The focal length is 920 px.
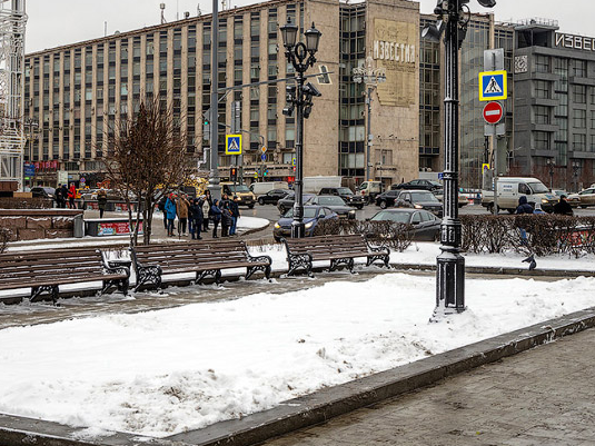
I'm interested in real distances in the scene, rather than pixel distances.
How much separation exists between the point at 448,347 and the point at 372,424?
10.3 ft

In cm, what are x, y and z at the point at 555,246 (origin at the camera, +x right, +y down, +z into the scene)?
(661, 59, 2379)

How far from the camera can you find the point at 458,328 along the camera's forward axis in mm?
11526

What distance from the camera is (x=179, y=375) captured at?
7.69m

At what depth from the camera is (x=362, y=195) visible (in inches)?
2762

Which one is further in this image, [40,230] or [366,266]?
[40,230]

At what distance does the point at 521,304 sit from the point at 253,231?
1025 inches

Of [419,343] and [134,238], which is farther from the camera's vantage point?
[134,238]

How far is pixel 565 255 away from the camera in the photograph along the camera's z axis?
2382 cm

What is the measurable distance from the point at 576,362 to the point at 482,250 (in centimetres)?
1449

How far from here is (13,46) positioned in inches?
2514

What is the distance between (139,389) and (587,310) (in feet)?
27.9

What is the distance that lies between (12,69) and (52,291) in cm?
5344

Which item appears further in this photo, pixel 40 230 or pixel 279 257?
pixel 40 230

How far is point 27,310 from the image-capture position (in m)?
14.2

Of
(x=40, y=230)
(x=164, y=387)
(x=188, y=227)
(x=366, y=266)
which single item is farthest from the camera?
(x=188, y=227)

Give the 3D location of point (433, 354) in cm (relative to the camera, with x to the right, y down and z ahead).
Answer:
(146, 141, 1005)

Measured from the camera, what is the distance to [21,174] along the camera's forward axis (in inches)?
2300

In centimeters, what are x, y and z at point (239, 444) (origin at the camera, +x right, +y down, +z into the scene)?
(-42, 159, 671)

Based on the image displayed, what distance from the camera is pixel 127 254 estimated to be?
899 inches

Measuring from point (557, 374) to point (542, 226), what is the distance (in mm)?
14411

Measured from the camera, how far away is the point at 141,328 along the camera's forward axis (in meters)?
11.2

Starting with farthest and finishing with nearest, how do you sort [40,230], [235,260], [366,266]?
[40,230] > [366,266] > [235,260]
